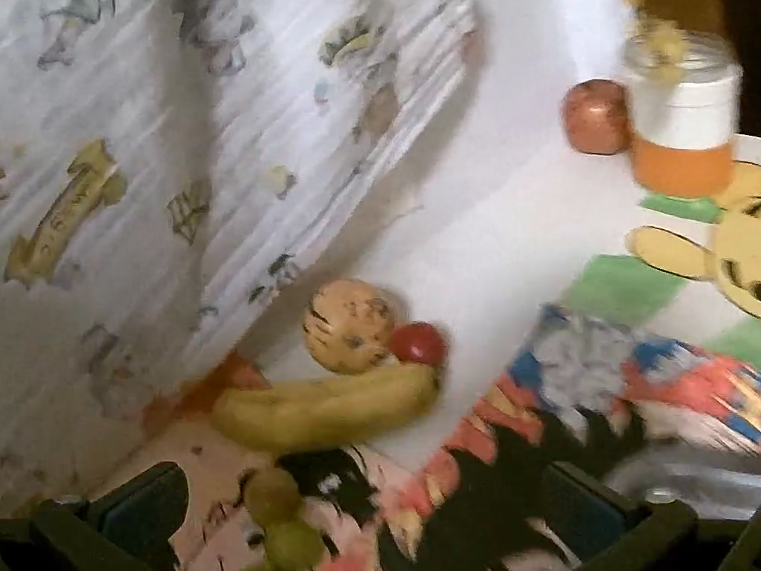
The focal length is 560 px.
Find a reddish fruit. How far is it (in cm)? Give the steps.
Position in the image: (417, 342)
Edge pixels: (391, 339), (447, 348)
Span in the image = √((447 − 391)² + (348 − 339)²) = 57 px
True span ≈ 3.0 cm
Distance from the camera = focal length × true span ÷ span in the image = 560 × 3.0 ÷ 57 = 29.5 cm
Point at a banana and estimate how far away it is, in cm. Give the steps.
Position in the image: (293, 417)
Edge pixels: (322, 380), (332, 448)
Span in the image = √((332 − 322)² + (448 − 380)²) = 69 px
True span ≈ 3.4 cm
Distance from the camera = focal length × true span ÷ span in the image = 560 × 3.4 ÷ 69 = 27.6 cm
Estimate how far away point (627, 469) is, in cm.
20.9
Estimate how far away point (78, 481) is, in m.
0.270
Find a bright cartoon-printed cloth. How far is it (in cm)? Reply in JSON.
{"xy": [83, 85], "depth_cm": 19.4}
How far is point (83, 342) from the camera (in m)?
0.240
